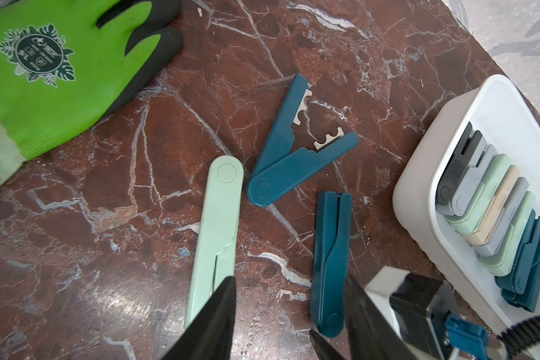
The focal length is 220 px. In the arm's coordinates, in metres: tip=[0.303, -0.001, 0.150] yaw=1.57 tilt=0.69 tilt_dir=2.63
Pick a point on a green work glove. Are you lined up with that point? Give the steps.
Green work glove: at (58, 61)
Spot straight below the gripper: (238, 234)
Offset right in the image ≈ -0.145 m
Offset up in the image ≈ 0.134 m
Image right, in the arm's axes = (cos(yaw), sin(yaw)) = (cos(1.57), sin(1.57)) = (0.001, 1.000)
Image up, in the arm's axes = (-sin(yaw), cos(yaw)) = (-1.000, 0.001)
Move = offset right * image right + offset up * image up = -0.145 * (0.001, 1.000) + 0.134 * (-1.000, 0.001) = (-0.134, -0.145) m
New position = tip + move = (0.303, -0.001) + (-0.134, -0.145) = (0.169, -0.146) m
Length of the move = sqrt((-0.134)^2 + (-0.145)^2) = 0.197 m
Lined up (within 0.02 m)? 0.197 >= 0.02, so no
